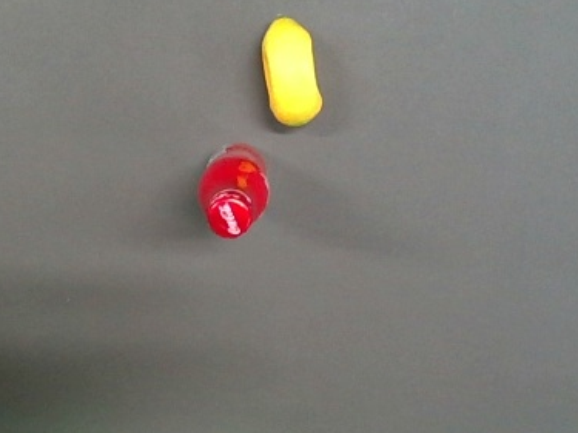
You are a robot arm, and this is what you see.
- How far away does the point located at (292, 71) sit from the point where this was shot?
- 47.5 cm
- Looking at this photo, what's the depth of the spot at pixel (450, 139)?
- 54.6 cm
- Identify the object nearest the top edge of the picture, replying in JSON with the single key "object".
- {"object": "yellow elongated object with rounded ends"}
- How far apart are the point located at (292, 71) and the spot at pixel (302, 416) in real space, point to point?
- 33.7 cm
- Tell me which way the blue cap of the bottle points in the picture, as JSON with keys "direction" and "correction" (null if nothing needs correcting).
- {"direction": "towards the bottom", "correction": "the cap is red, not blue"}
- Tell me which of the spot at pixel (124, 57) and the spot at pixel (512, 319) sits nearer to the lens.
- the spot at pixel (124, 57)
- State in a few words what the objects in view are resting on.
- a plain grey surface
